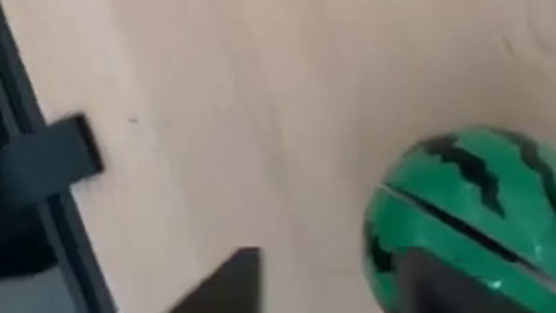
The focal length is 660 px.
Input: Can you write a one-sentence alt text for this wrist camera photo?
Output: A round green object with dark zigzag stripes, like a toy watermelon, sits on a pale wooden surface near a black frame.
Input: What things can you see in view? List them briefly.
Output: Green striped round object, pale wooden surface, black frame at the left, blurry dark gripper tips
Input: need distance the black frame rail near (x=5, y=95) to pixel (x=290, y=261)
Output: around 10.3 centimeters
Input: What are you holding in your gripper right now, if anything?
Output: Nothing
